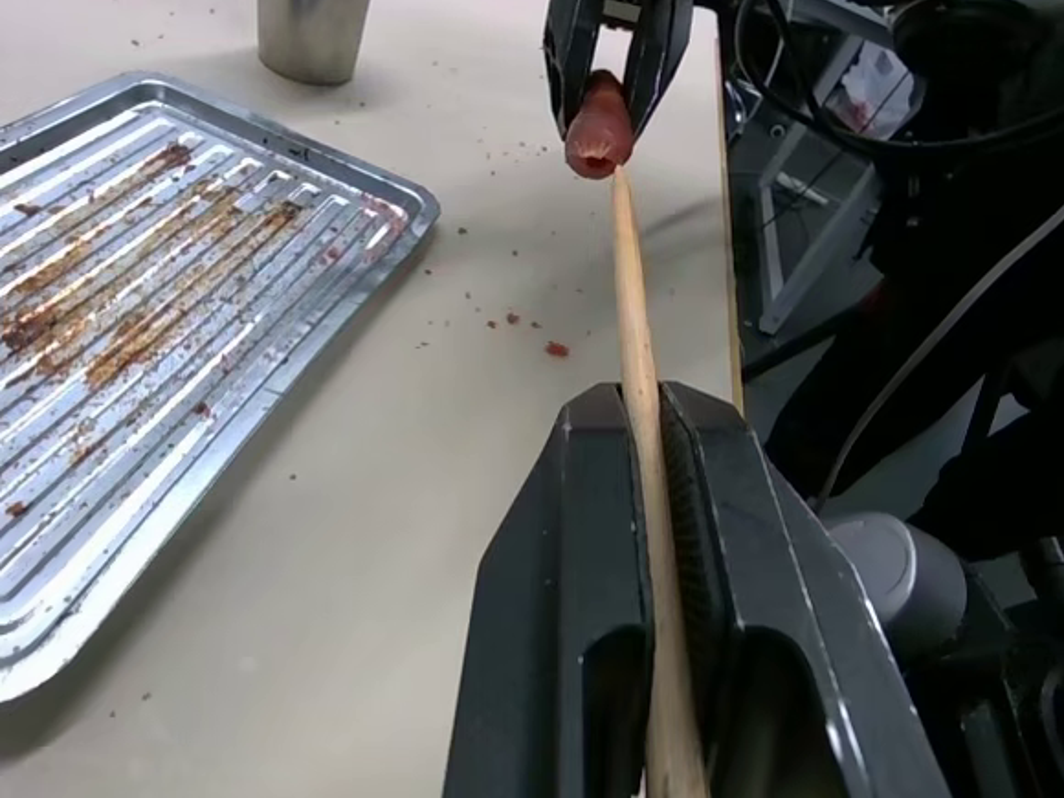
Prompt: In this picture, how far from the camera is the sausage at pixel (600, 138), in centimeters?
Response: 19.4 cm

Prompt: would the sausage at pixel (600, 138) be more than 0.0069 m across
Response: Yes

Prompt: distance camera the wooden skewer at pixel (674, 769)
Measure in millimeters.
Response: 64 mm

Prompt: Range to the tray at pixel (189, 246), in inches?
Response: 9.9 in

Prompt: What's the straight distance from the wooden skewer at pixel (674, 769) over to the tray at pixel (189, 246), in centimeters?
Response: 24.8 cm

